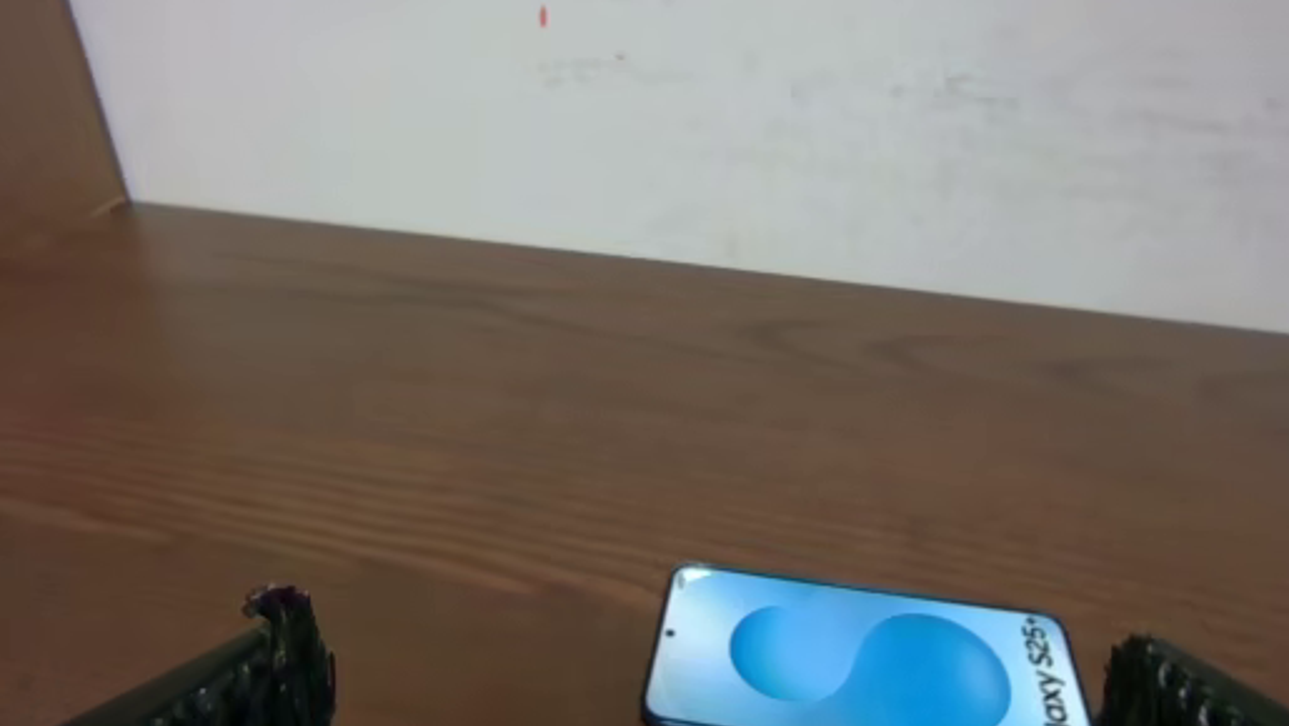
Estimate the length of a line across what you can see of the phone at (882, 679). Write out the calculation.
Real size ~ 15.6 cm
Edges: (656, 647), (1087, 708)
Apparent size = sqrt((1087 - 656)**2 + (708 - 647)**2) = 435 px
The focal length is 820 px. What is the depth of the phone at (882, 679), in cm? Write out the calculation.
Distance from the camera = focal length * real size / apparent size = 820 * 15.6 / 435 = 29.4 cm
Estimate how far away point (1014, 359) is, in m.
0.524
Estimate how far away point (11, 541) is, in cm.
32.5
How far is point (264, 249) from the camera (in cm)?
58.7
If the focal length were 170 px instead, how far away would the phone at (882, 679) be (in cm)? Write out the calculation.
Distance from the camera = focal length * real size / apparent size = 170 * 15.6 / 435 = 6.1 cm
